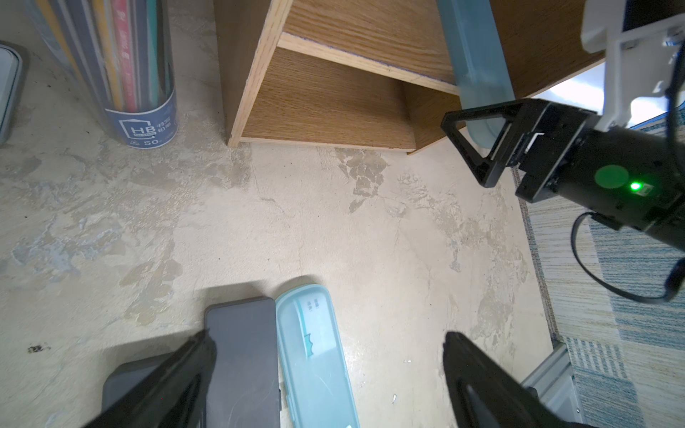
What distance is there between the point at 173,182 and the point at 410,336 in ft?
1.233

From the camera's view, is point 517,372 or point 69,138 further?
point 517,372

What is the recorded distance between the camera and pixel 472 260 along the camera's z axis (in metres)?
0.484

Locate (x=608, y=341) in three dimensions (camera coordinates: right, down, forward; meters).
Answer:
(0.630, 0.285, 0.545)

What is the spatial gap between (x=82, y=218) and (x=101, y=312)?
80 mm

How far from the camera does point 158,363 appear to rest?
8.14 inches

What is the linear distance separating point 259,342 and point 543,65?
421mm

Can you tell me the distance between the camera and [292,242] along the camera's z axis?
30.5 centimetres

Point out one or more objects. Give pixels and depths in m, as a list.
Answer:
- light blue case (474, 55): 0.226 m

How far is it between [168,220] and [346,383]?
0.873 feet

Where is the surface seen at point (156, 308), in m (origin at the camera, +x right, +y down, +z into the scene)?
(-0.167, 0.090, 0.228)

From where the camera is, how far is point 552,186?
189mm

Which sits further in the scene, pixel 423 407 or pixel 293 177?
pixel 423 407

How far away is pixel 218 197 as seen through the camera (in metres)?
0.272

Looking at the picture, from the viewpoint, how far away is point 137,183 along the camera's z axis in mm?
238

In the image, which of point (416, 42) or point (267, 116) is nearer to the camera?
point (416, 42)

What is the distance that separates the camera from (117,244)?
0.730ft

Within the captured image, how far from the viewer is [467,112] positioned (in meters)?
0.224
